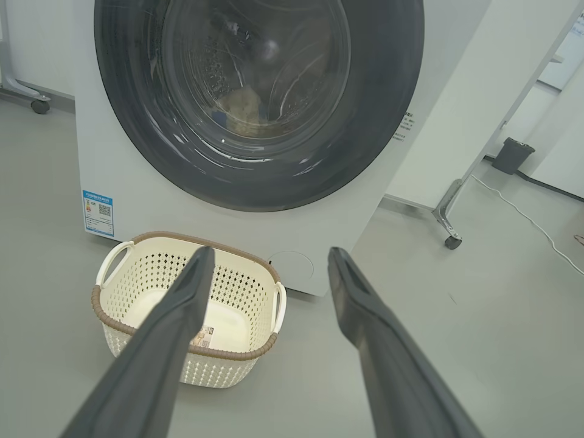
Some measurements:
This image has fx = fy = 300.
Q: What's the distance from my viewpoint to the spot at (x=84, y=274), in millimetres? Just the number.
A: 590
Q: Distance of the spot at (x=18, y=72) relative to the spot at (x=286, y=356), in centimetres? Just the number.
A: 150.0
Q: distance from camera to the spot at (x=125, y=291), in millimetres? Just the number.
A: 516
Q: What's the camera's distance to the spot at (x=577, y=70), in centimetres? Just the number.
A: 292.0
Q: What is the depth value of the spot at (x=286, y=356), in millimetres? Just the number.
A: 601
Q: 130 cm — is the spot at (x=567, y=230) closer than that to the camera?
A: No
